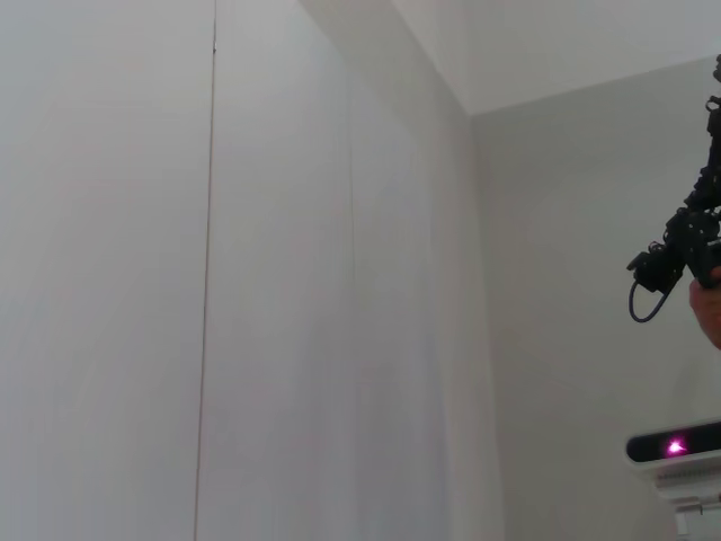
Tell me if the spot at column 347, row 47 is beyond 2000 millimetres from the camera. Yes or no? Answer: No
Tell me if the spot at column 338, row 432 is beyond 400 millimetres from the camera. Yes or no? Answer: Yes
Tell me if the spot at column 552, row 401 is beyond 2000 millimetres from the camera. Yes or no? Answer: No
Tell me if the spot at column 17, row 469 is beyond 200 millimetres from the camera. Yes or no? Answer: Yes
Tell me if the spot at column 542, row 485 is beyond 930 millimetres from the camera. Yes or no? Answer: Yes
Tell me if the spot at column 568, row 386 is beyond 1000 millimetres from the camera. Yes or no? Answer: Yes
